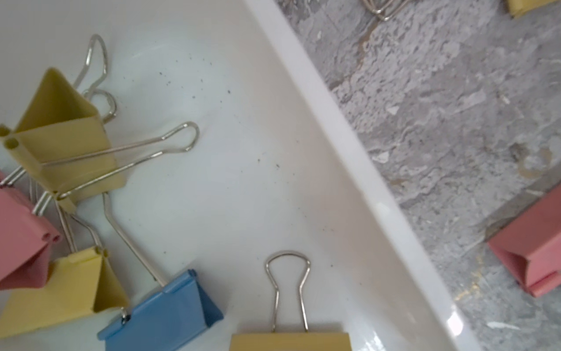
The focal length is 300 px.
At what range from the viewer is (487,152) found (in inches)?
4.99

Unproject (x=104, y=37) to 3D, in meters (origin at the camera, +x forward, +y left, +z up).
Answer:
(0.129, 0.073, 0.053)

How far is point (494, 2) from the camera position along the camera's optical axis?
0.422 feet

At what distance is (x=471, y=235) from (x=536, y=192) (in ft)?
0.101

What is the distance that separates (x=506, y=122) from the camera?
0.416 ft

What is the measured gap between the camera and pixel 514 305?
12.3 cm

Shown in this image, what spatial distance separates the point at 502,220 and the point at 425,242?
32 mm

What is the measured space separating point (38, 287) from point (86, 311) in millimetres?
24

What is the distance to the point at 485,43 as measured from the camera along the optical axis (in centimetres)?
12.8

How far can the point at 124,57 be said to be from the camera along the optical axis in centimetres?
12.9

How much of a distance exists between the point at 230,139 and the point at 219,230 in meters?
0.036

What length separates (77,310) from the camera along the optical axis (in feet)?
0.348

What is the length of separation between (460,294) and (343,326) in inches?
2.03

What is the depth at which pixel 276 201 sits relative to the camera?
0.413 ft

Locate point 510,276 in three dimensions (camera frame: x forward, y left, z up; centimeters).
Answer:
(12.3, -9.6, -4.0)

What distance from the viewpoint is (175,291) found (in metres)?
0.120

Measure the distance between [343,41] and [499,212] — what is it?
0.305ft

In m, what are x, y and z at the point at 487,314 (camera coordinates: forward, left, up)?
(0.123, -0.088, -0.056)
